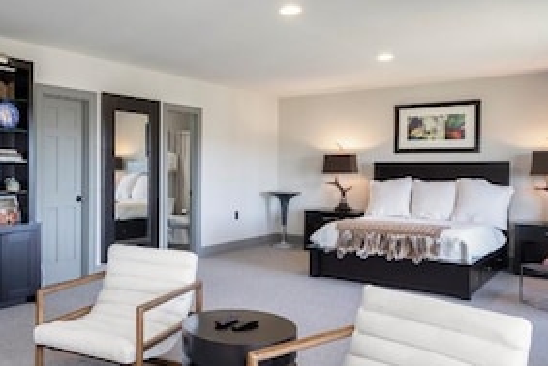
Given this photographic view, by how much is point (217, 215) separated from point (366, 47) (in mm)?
3491

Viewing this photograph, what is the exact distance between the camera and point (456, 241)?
607cm

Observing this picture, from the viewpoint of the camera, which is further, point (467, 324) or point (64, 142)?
point (64, 142)

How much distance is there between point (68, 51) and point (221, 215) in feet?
12.0

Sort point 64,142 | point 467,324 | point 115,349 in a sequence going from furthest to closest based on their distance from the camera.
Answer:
point 64,142
point 115,349
point 467,324

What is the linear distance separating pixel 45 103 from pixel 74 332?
3312 millimetres

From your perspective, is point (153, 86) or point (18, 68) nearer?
point (18, 68)

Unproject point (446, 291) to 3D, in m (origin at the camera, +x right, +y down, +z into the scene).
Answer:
(1.65, 1.08, 6.17)

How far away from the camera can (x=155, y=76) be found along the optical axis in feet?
22.7

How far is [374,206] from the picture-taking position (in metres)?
7.88

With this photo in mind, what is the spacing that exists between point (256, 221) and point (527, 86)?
4.18m

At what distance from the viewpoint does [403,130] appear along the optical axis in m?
8.70

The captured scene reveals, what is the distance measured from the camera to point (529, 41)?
5.93 metres

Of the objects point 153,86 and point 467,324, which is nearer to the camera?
point 467,324

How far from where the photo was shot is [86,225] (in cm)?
597

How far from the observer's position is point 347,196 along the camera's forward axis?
9126 mm

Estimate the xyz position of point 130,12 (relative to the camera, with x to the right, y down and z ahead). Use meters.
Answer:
(-1.17, -1.40, 4.32)

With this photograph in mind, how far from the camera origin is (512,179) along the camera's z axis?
8061 millimetres

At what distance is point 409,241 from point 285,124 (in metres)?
3.92

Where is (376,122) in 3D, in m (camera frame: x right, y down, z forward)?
(1.46, -0.93, 8.90)

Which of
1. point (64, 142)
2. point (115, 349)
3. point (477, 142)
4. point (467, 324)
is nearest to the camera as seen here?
point (467, 324)

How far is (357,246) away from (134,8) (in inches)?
144

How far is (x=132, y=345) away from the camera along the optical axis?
2.82 m
